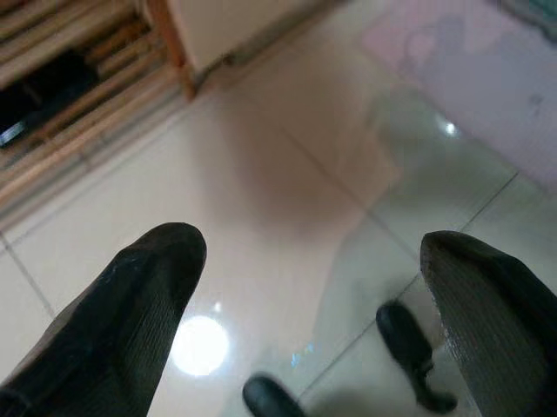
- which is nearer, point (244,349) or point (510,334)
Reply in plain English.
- Point (510,334) is closer.
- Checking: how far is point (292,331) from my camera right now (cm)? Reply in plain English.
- Close to 63.8 cm.
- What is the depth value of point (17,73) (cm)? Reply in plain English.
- Looks like 51.2 cm.
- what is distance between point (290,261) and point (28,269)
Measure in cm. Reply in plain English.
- Somewhere around 50.1 cm.
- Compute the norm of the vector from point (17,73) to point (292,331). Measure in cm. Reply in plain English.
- approx 59.7 cm
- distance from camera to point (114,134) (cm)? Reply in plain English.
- Roughly 74.6 cm.
